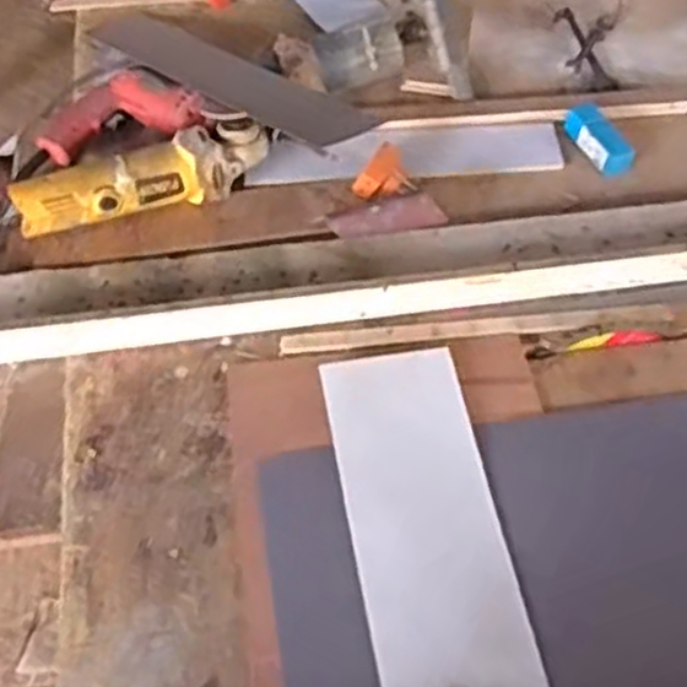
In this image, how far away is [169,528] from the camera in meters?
0.81

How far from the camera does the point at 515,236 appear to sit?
3.185 ft

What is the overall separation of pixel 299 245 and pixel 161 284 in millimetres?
145

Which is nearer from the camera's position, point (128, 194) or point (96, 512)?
point (96, 512)

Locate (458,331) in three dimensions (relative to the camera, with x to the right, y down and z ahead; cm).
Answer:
(11.2, -1.3, 92.2)

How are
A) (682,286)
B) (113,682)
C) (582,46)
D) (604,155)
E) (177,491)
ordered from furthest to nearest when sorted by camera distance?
(582,46) > (604,155) > (682,286) > (177,491) > (113,682)

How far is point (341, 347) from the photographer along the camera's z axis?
901mm

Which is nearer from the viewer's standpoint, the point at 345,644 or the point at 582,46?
the point at 345,644

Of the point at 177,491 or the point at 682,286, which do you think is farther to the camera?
the point at 682,286

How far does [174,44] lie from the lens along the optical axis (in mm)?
1171

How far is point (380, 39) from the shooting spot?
101.6 cm

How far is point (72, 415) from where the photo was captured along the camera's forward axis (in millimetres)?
869

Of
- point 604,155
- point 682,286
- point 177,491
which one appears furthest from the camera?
point 604,155

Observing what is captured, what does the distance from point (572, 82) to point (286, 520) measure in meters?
0.64

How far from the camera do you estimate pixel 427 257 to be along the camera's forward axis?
0.95m

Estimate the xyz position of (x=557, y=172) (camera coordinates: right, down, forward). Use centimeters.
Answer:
(23.7, -19.0, 102.3)

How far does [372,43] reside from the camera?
1.02m

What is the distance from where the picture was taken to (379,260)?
94.2cm

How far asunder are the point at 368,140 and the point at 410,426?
0.35 meters

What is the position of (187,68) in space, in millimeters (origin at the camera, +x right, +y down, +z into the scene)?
(-199, -351, 1167)

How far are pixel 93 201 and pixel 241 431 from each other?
28.6 cm

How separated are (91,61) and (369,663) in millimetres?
792

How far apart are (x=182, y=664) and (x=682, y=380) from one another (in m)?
0.53
